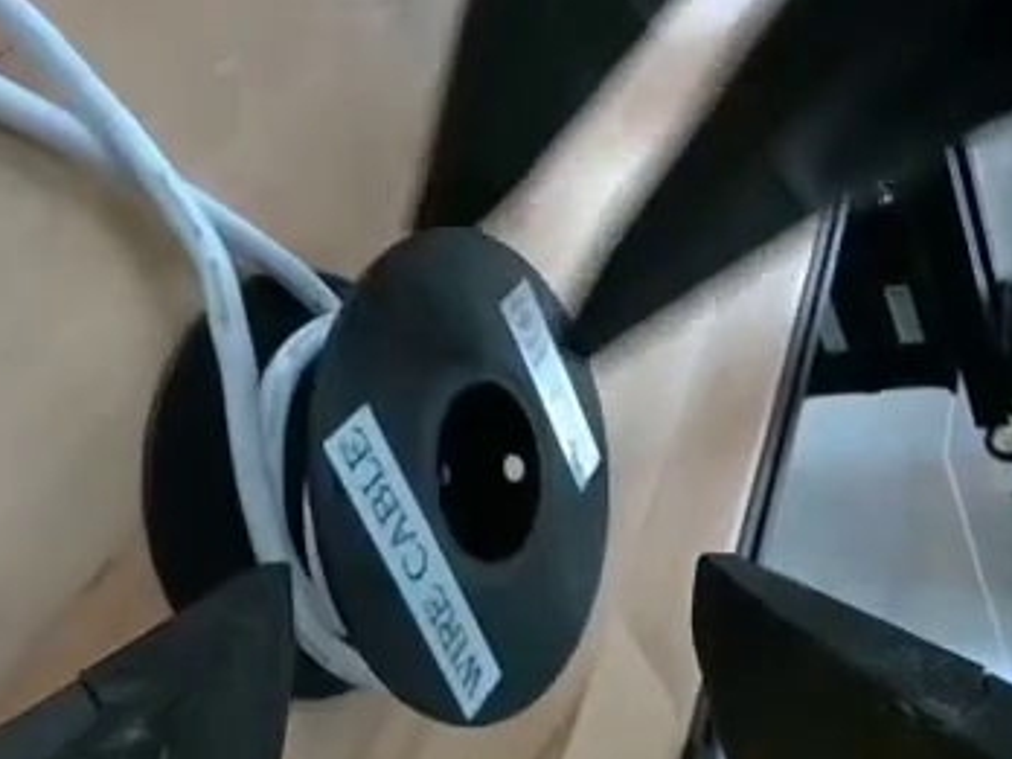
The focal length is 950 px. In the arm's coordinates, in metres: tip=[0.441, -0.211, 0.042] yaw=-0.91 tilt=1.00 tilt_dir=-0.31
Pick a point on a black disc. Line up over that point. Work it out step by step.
Black disc: pixel (431, 408)
Going straight down, the gripper lands at: (433, 596)
Error right in the picture ≈ 0.000 m
Error up in the picture ≈ 0.023 m
Picture right, in the arm's axes = (cos(yaw), sin(yaw)) = (cos(-0.91), sin(-0.91)) = (0.614, -0.790)
Picture up, in the arm's axes = (-sin(yaw), cos(yaw)) = (0.790, 0.614)
Move = error right × picture right + error up × picture up = 0.000 × (0.614, -0.790) + 0.023 × (0.790, 0.614) = (0.018, 0.014) m
New position = tip + move = (0.441, -0.211) + (0.018, 0.014) = (0.459, -0.197) m
Distance to move = √(0.018² + 0.014²) = 0.023 m
Already lined up (within 0.02 m)? 0.023 ≥ 0.02, so no
